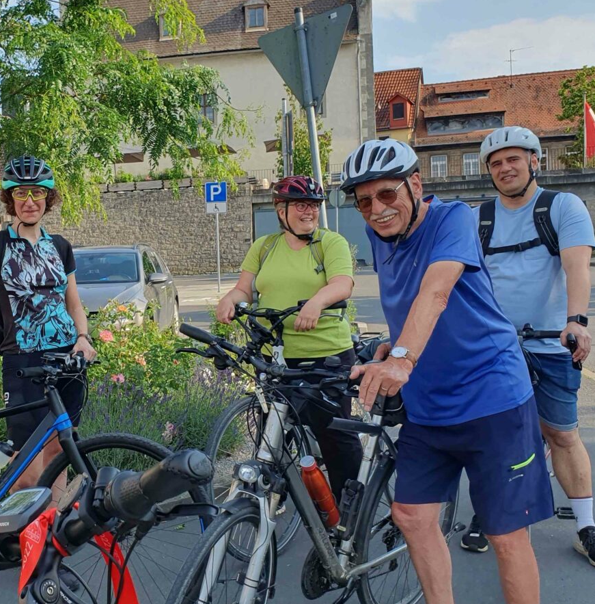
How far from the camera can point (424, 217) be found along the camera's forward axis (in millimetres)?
2787

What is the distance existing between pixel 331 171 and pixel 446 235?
126 feet

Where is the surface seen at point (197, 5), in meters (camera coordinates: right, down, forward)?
(-5.61, -16.66, 45.35)

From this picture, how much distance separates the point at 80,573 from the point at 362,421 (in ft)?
4.37

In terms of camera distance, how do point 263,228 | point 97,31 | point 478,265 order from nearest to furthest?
point 478,265 → point 97,31 → point 263,228

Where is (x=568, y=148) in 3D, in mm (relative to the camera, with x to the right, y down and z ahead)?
(18915, -10732, 57241)

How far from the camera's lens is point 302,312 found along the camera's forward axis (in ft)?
12.2

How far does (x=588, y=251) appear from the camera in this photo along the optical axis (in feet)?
12.6

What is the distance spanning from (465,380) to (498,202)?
1678mm

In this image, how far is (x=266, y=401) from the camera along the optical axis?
118 inches

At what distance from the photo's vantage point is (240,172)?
33.6 ft

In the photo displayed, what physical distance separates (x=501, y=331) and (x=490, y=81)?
68.1 meters

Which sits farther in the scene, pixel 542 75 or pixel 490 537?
pixel 542 75

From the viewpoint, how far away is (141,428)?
4957 millimetres

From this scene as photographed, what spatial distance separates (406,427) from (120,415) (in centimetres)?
261

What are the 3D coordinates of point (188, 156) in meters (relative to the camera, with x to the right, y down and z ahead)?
(-1.22, -1.63, 9.06)

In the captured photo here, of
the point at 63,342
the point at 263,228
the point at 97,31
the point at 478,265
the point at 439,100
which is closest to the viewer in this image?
the point at 478,265

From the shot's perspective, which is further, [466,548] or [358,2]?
[358,2]

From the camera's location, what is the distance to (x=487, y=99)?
6477cm

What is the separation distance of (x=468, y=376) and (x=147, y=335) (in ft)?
14.4

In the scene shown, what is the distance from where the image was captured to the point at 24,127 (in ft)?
23.9

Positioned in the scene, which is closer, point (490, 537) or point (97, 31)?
point (490, 537)

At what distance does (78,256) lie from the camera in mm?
11886
